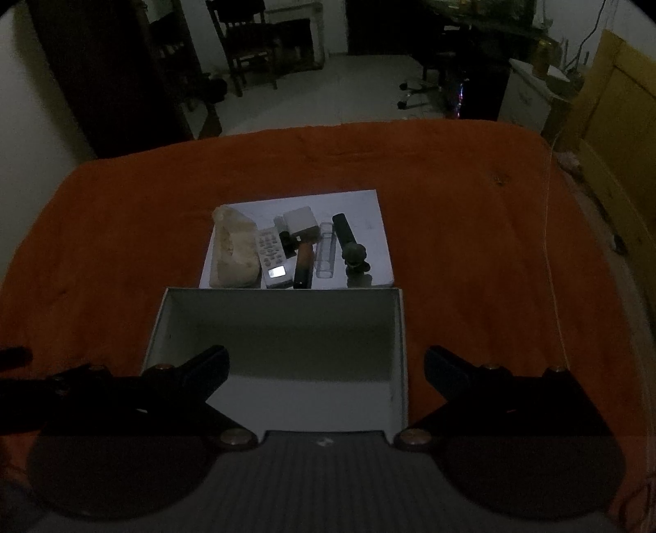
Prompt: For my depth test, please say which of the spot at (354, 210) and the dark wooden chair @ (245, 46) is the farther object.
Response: dark wooden chair @ (245, 46)

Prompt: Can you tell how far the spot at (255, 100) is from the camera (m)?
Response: 2.06

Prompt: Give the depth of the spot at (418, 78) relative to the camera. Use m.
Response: 1.97

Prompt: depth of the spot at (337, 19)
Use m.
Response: 2.11

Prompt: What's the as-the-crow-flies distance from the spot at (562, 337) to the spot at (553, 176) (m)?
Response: 0.51

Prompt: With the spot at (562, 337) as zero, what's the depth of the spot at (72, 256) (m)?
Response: 0.24

